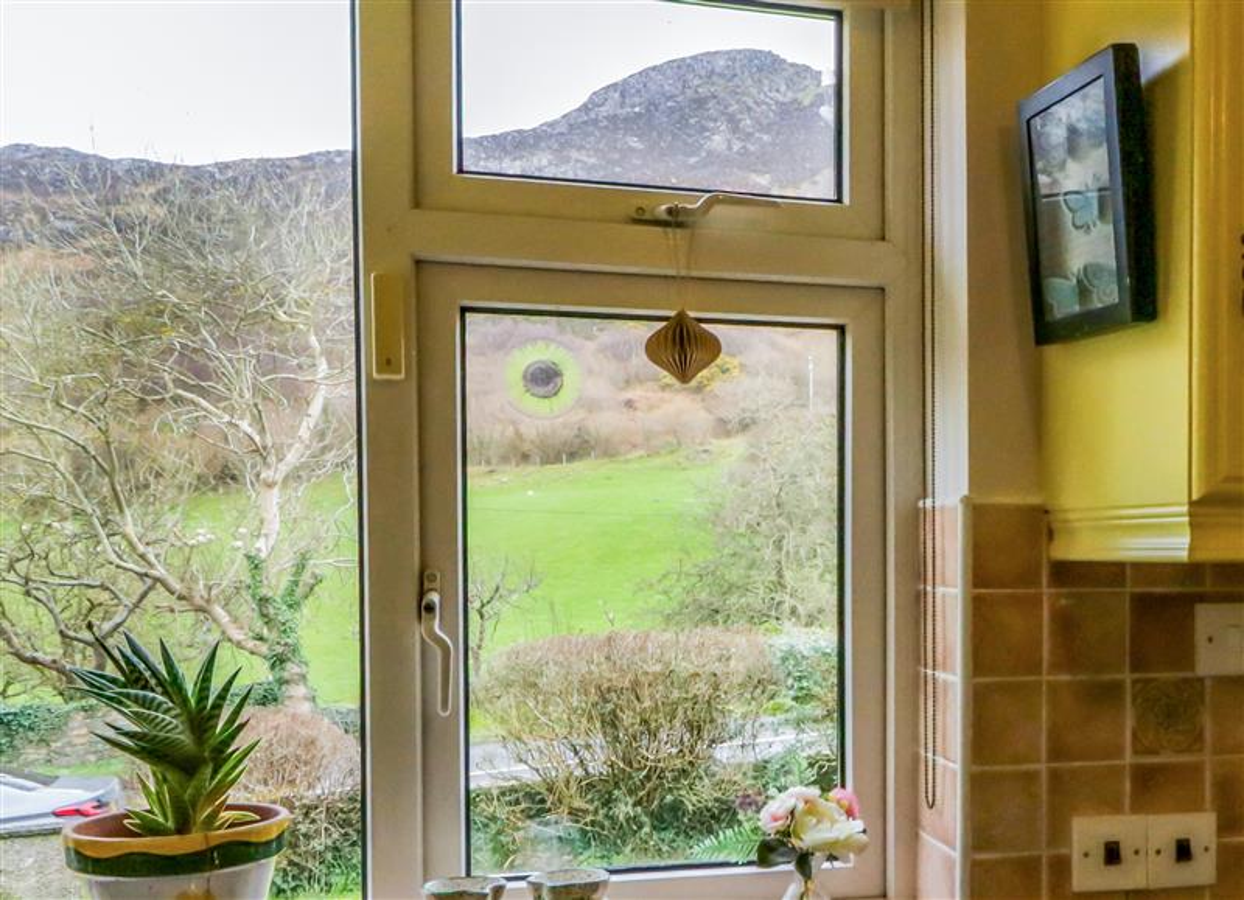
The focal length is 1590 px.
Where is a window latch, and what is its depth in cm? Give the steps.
Pixel: (437, 639)
Endpoints: (426, 572), (448, 714)
Span in the image = √((448 − 426)² + (714 − 572)²) = 144 px
Actual span ≈ 13.1 cm
Depth = focal length × actual span ÷ span in the image = 1590 × 13.1 ÷ 144 = 144.6 cm
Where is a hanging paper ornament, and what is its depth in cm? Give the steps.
Pixel: (683, 347)
Endpoints: (644, 344), (720, 352)
Span in the image = √((720 − 644)² + (352 − 344)²) = 76 px
Actual span ≈ 7.2 cm
Depth = focal length × actual span ÷ span in the image = 1590 × 7.2 ÷ 76 = 150.6 cm
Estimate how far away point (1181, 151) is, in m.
1.278
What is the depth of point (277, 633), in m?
1.450
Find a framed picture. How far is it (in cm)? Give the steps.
Pixel: (1089, 199)
Endpoints: (1086, 336), (1092, 56)
Span in the image = √((1092 − 1086)² + (336 − 56)²) = 280 px
Actual span ≈ 23.7 cm
Depth = focal length × actual span ÷ span in the image = 1590 × 23.7 ÷ 280 = 134.6 cm
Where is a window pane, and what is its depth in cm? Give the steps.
Pixel: (646, 591)
Endpoints: (627, 866), (655, 325)
Span in the image = √((655 − 627)² + (866 − 325)²) = 542 px
Actual span ≈ 51.8 cm
Depth = focal length × actual span ÷ span in the image = 1590 × 51.8 ÷ 542 = 152.0 cm
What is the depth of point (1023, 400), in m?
1.484
